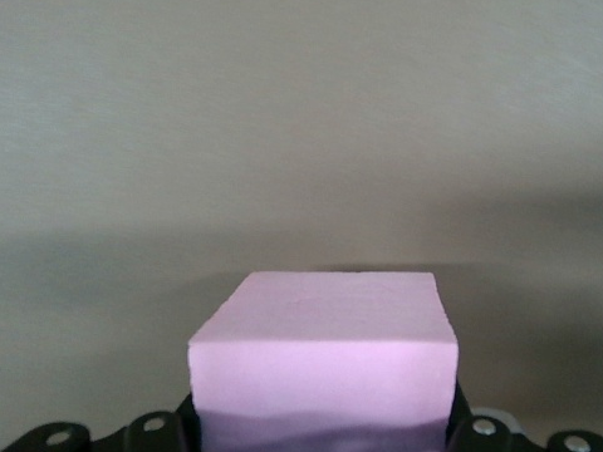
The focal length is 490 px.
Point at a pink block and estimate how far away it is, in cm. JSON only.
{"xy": [323, 372], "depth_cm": 11.4}
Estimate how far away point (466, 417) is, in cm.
12.1
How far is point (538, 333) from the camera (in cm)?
20.8
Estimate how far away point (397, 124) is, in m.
0.200
